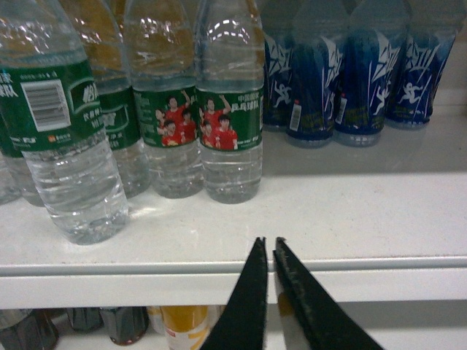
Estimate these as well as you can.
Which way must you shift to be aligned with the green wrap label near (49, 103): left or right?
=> left
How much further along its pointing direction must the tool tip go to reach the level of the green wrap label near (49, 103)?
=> 107 mm
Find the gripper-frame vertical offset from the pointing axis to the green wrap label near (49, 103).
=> up by 21 mm
